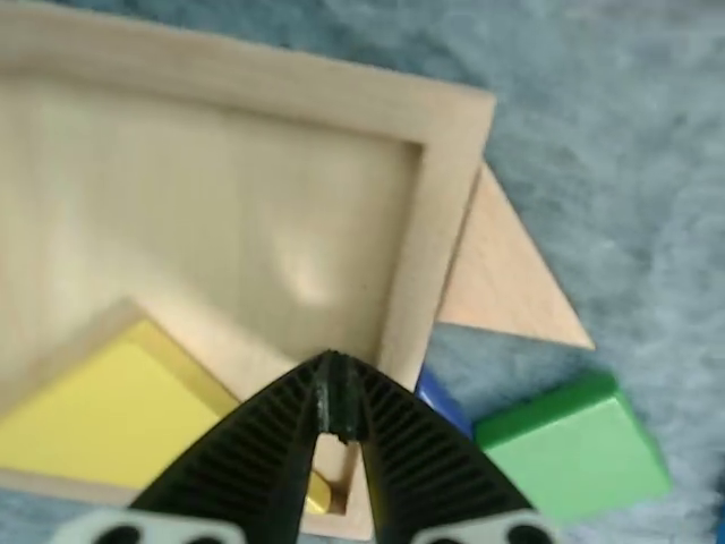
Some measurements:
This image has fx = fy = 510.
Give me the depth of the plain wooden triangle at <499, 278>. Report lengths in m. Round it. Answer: around 0.11 meters
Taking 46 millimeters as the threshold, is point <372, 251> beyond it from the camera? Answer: yes
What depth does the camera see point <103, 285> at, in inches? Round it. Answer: around 4 inches
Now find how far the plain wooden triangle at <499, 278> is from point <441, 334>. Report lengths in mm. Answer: around 20 millimeters
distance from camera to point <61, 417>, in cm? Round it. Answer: around 12 centimeters
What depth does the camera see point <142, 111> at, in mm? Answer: around 96 millimeters
